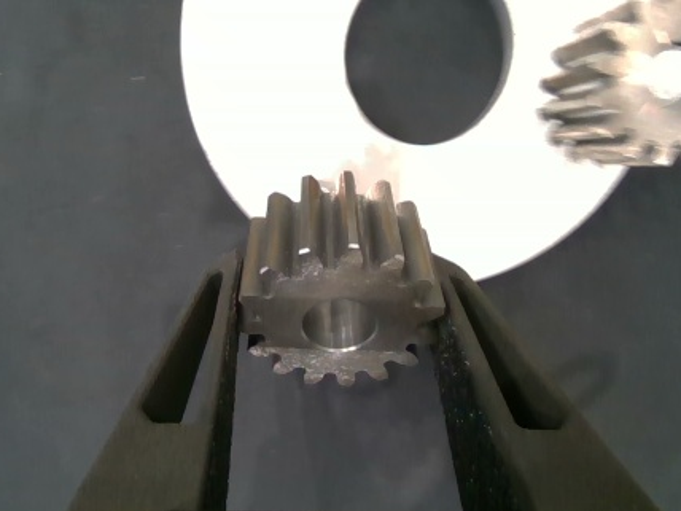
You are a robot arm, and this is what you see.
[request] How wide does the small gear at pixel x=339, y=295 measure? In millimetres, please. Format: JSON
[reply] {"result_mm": 38}
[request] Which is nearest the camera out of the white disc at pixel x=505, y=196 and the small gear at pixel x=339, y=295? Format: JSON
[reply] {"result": "small gear"}
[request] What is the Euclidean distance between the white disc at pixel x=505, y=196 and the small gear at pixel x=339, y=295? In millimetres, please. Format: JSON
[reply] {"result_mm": 83}
